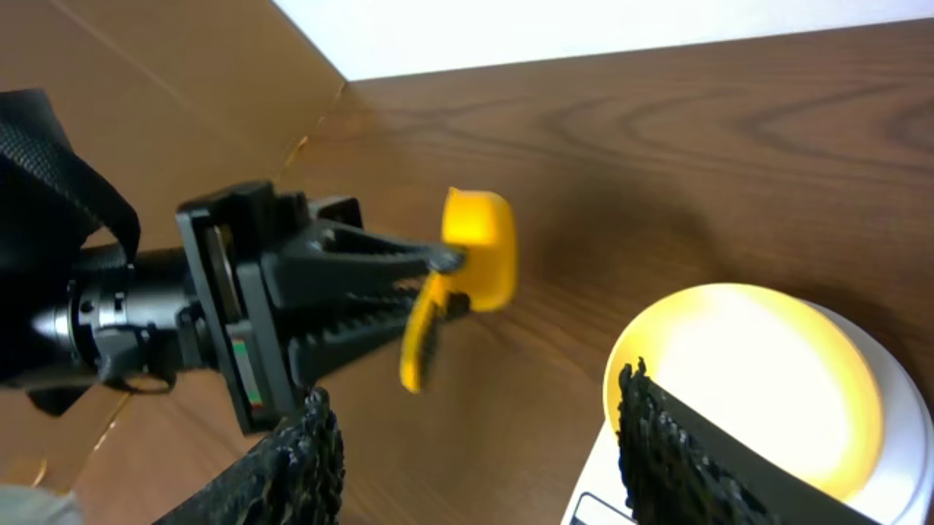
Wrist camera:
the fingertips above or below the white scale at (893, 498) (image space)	above
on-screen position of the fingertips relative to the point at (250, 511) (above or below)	above
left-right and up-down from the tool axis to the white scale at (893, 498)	20 cm right, then 12 cm down
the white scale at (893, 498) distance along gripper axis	8 cm
